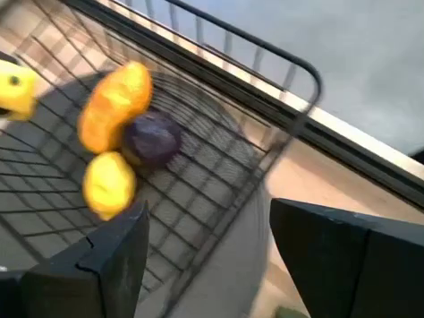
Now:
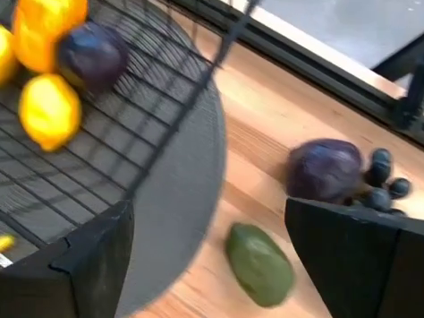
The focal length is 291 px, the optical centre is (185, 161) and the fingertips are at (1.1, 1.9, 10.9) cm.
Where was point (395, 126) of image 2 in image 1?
out of view
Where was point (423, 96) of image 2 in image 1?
out of view
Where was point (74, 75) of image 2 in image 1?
[133, 154]
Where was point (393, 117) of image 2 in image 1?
out of view
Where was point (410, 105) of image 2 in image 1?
out of view
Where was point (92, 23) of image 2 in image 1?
[154, 112]
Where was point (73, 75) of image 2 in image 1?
[132, 154]
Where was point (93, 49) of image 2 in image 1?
[151, 133]
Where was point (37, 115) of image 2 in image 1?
[97, 187]
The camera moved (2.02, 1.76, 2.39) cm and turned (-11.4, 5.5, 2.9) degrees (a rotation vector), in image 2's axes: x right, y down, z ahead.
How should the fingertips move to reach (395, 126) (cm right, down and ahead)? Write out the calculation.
In image 1: out of view, so can't triangulate
Estimated depth ≈ 26.0 cm
Right of the camera ≈ 19.1 cm
Down from the camera ≈ -3.1 cm
Offset = (right, down, depth) − fingertips = (19.1, -3.1, 26.0) − (1.1, 1.9, 10.9) = (18.0, -5.0, 15.1) cm
Between the fingers? no
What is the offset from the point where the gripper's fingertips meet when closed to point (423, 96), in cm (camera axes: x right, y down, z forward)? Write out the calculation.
In image 1: out of view, so can't triangulate
Estimated depth ≈ 23.9 cm
Right of the camera ≈ 19.9 cm
Down from the camera ≈ -5.4 cm
Offset = (right, down, depth) − fingertips = (19.9, -5.4, 23.9) − (1.1, 1.9, 10.9) = (18.8, -7.3, 13.0) cm
Between the fingers? no
